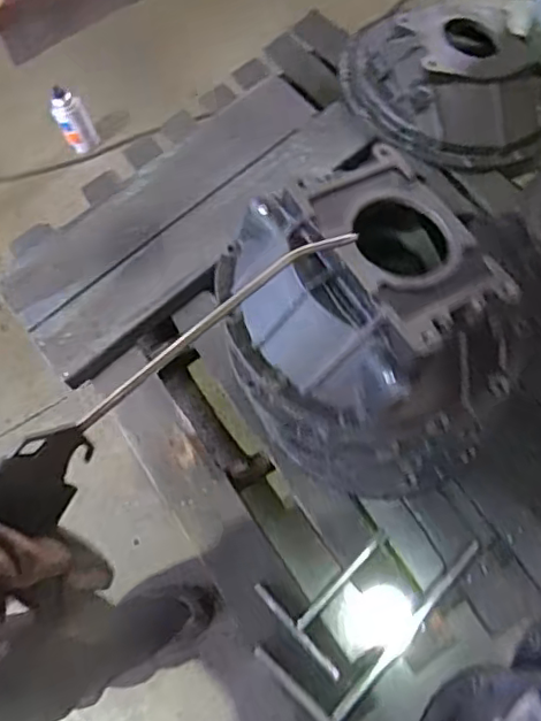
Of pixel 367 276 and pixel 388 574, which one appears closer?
pixel 367 276

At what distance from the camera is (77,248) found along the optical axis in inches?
48.74

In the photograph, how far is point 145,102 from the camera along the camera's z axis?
165.7 centimetres

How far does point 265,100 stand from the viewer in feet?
4.21

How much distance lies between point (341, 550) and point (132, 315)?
0.53 m

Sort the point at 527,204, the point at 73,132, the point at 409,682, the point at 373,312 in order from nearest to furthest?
the point at 373,312 < the point at 409,682 < the point at 527,204 < the point at 73,132

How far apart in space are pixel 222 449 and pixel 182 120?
2.184ft

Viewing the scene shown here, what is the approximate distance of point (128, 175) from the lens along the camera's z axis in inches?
50.79

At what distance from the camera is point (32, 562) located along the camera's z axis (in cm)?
44.8

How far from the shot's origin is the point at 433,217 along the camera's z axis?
2.498 feet

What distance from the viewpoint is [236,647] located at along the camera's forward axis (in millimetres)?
1028

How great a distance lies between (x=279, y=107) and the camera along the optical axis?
126.9 cm

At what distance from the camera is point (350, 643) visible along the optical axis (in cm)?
104.7

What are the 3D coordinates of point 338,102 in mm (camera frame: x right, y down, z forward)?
(128, -482, 1238)

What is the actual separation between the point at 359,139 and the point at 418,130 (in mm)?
106

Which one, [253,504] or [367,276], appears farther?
[253,504]

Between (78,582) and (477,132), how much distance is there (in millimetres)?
995

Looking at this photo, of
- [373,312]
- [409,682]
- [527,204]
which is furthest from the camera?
[527,204]

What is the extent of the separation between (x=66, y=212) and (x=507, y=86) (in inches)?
33.47

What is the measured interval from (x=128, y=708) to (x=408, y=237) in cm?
82.9

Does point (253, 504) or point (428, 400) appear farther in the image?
point (253, 504)

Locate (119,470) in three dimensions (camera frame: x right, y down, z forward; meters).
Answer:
(-0.272, 0.198, 1.222)

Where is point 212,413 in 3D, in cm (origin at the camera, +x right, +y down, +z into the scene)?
(-10.6, 9.7, 124.0)
